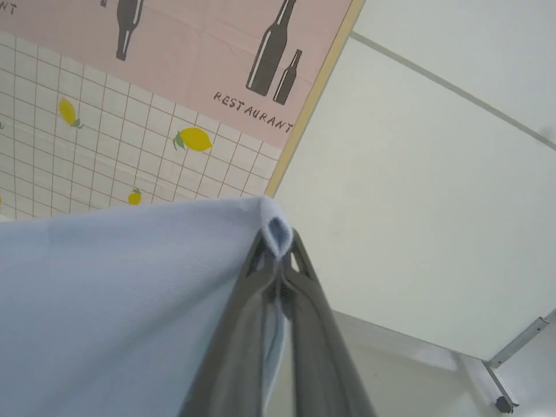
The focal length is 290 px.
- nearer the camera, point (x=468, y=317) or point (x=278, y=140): point (x=278, y=140)
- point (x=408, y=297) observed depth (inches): 41.2
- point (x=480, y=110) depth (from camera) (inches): 29.0
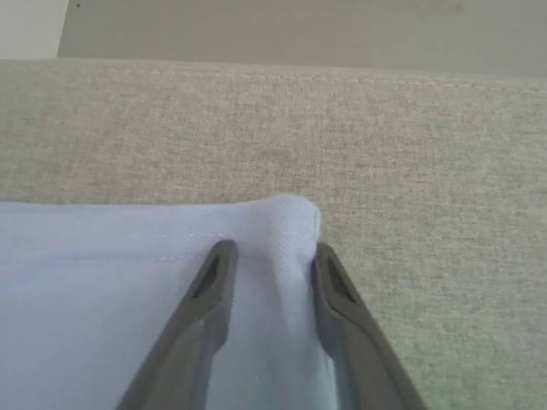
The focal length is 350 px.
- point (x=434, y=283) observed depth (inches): 5.2
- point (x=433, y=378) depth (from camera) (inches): 4.8
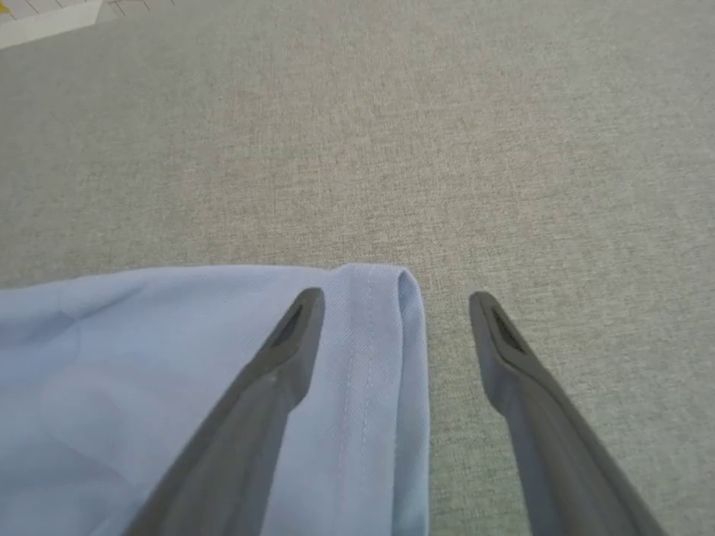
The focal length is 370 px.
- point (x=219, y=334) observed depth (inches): 5.6
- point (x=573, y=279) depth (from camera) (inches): 5.3
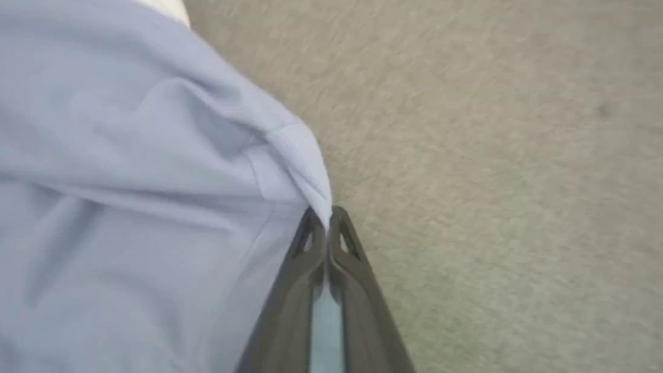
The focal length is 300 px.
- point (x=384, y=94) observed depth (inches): 5.3
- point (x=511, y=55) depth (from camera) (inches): 5.4
